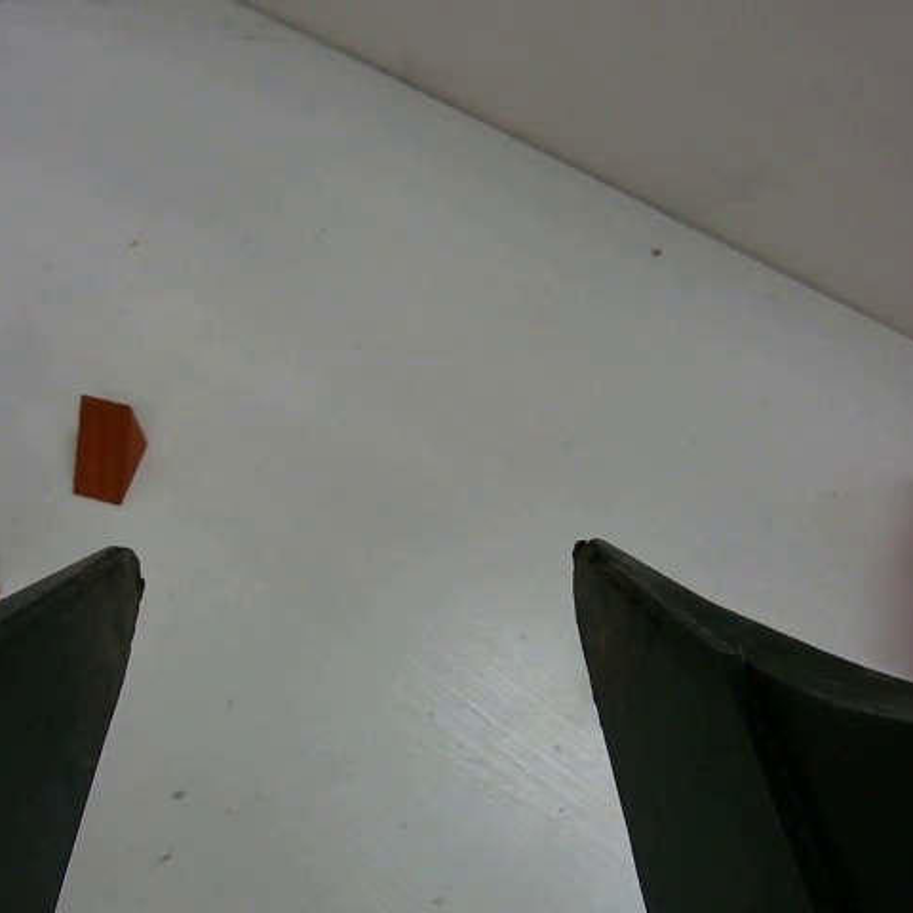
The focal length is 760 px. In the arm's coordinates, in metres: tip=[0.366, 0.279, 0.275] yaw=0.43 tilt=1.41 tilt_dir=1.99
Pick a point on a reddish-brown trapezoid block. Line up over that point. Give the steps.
Reddish-brown trapezoid block: at (113, 442)
Going straight down, the gripper lands at: (345, 761)
Offset right in the image: about -0.128 m
Offset up in the image: about 0.155 m
Image right, in the arm's axes = (cos(yaw), sin(yaw)) = (cos(0.43), sin(0.43)) = (0.909, 0.417)
Image up, in the arm's axes = (-sin(yaw), cos(yaw)) = (-0.417, 0.909)
Move = offset right * image right + offset up * image up = -0.128 * (0.909, 0.417) + 0.155 * (-0.417, 0.909) = (-0.181, 0.088) m
Target = tip + move = (0.366, 0.279) + (-0.181, 0.088) = (0.185, 0.367) m
Distance to move = sqrt((-0.181)^2 + 0.088^2) = 0.201 m
Lined up to begin with (within 0.02 m)? 0.201 >= 0.02, so no
